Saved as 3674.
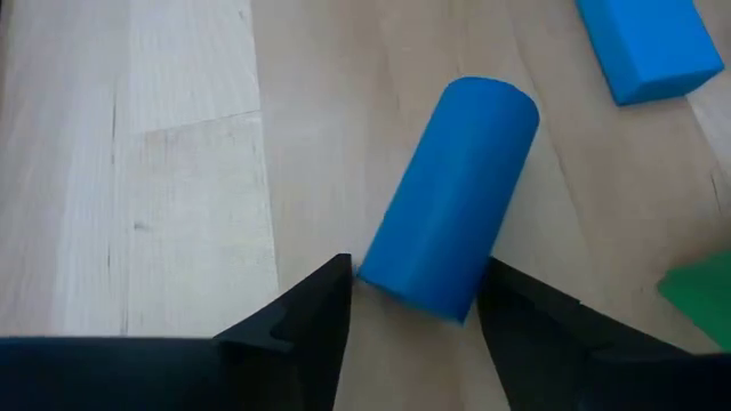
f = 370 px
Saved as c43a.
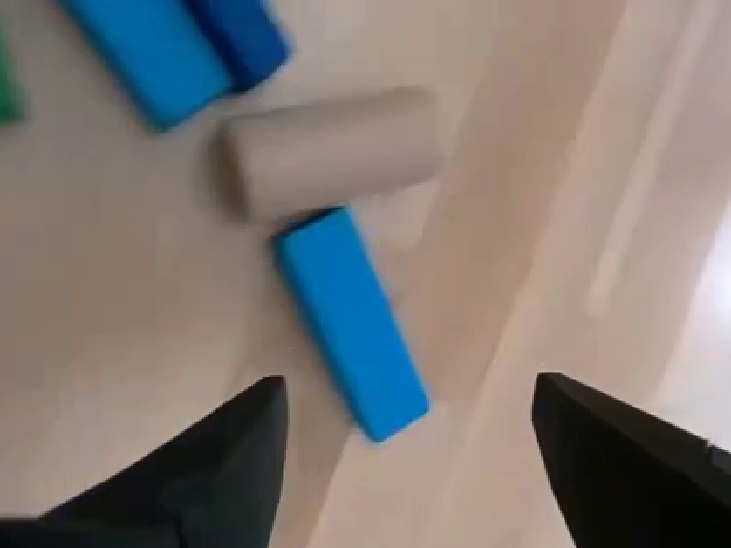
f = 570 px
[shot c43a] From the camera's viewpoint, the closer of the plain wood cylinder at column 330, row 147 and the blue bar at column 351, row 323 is the plain wood cylinder.
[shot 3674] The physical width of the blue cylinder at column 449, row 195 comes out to 27 millimetres.
